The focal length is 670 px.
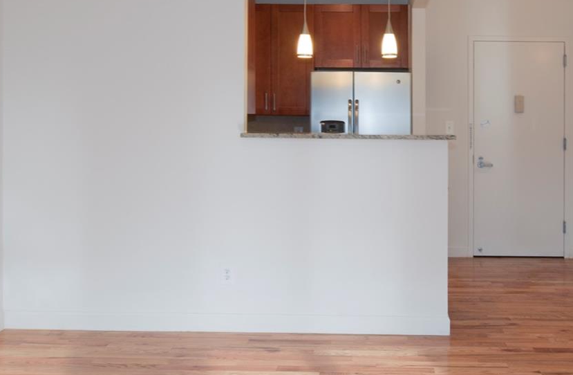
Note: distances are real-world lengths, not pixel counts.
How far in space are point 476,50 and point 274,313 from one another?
3.20 m

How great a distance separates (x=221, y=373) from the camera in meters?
3.36

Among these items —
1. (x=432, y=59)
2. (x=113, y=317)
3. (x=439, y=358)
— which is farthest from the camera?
(x=432, y=59)

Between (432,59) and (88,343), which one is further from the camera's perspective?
(432,59)

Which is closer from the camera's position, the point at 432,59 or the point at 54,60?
the point at 54,60

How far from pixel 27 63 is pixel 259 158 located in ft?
4.75

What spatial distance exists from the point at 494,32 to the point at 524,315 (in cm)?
275

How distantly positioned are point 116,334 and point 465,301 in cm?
224

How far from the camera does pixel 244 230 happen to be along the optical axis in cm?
402

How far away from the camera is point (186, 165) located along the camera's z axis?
4009 millimetres

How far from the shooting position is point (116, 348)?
3.77 metres

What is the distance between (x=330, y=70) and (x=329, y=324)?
8.96 feet

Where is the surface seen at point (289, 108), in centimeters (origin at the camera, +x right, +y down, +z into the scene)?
(5, -75, 627)

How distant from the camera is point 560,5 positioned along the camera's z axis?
5746mm

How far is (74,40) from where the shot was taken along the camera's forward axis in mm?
3998

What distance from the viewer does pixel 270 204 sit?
399 centimetres

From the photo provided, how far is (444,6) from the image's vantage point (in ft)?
19.1

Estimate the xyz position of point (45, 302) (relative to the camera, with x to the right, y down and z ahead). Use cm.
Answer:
(-138, 65, 417)

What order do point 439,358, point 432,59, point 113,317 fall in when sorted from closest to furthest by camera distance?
point 439,358, point 113,317, point 432,59

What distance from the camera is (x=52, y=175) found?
4.08m

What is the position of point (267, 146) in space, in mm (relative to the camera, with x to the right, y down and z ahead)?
(-98, -248, 3948)

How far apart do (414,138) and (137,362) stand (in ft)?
6.21
